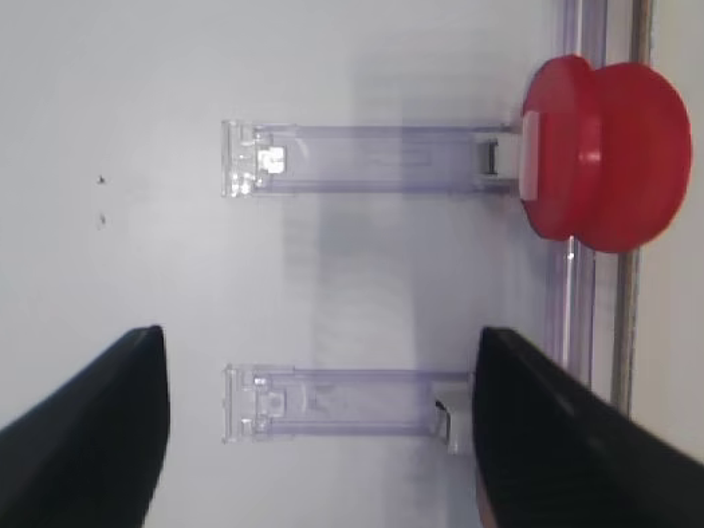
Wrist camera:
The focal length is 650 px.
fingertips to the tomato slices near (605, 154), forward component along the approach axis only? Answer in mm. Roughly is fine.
about 145 mm
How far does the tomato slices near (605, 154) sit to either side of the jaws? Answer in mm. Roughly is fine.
right 114 mm
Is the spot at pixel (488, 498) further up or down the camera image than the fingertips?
down
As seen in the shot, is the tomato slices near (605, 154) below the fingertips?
no
